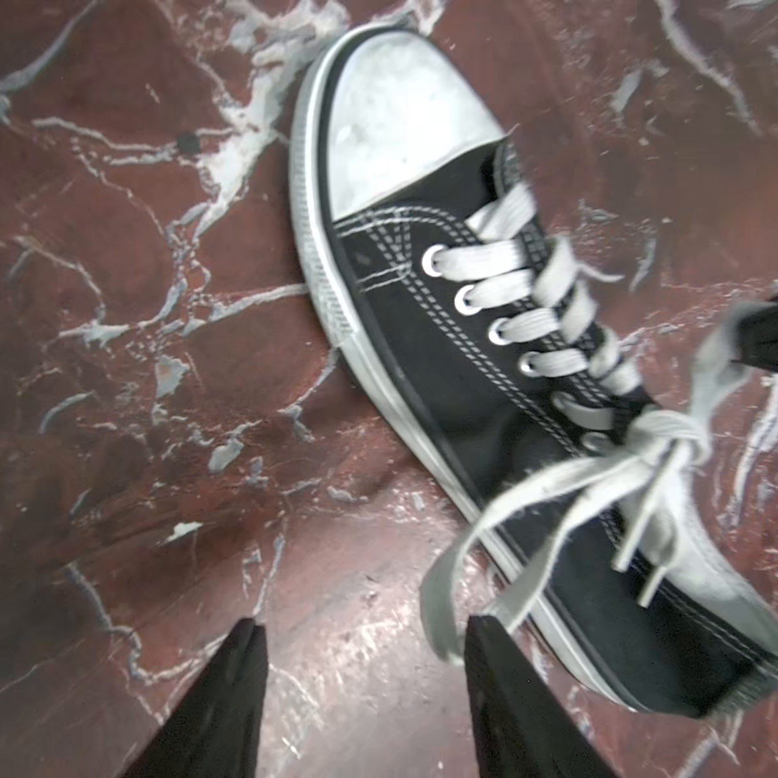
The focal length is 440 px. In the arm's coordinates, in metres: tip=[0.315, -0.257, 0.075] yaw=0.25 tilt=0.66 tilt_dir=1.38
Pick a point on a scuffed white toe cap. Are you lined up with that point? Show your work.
Scuffed white toe cap: pixel (412, 117)
Spot straight below the gripper: (307, 559)
Offset right in the image ≈ 0.023 m
Offset up in the image ≈ 0.136 m
Image right, in the arm's axes = (cos(yaw), sin(yaw)) = (cos(0.25), sin(0.25)) = (0.969, 0.247)
Image up, in the arm's axes = (-sin(yaw), cos(yaw)) = (-0.247, 0.969)
Move = offset right × image right + offset up × image up = 0.023 × (0.969, 0.247) + 0.136 × (-0.247, 0.969) = (-0.011, 0.137) m
New position = tip + move = (0.315, -0.257) + (-0.011, 0.137) = (0.304, -0.120) m
Distance to move = √((-0.011)² + 0.137²) = 0.137 m
Lined up (within 0.02 m)? 0.137 ≥ 0.02, so no
